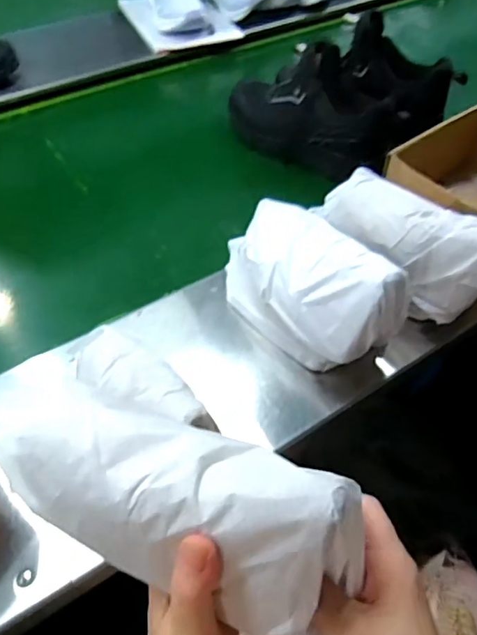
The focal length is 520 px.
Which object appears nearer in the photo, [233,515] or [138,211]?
[233,515]

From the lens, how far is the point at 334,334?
50.5 centimetres

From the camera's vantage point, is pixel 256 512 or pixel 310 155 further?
pixel 310 155

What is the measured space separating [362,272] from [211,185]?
0.40 metres

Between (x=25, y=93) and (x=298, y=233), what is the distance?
68.3cm

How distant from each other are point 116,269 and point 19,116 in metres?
0.42

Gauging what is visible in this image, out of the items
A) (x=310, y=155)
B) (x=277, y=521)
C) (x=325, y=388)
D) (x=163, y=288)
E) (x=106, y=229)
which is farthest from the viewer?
(x=310, y=155)

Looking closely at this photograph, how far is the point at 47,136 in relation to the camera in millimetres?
875

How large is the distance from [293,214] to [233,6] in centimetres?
70.0

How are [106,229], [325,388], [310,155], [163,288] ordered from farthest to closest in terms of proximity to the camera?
[310,155] → [106,229] → [163,288] → [325,388]

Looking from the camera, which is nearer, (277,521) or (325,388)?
(277,521)

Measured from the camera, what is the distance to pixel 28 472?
0.880ft

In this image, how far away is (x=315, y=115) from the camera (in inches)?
30.61

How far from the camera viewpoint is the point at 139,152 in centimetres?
87.0

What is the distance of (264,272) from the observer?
552 millimetres

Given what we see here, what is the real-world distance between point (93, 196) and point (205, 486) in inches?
24.23

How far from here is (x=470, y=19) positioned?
143.9 cm

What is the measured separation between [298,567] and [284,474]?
0.04 metres

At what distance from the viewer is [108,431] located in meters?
0.28

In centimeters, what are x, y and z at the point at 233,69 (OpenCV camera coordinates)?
(-1.0, -52.9, 113.1)

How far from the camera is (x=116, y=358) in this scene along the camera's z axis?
1.673ft

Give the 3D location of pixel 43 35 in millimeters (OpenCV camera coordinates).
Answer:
(-442, -639, 1203)

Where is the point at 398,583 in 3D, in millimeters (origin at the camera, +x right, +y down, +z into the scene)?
(85, 141, 270)
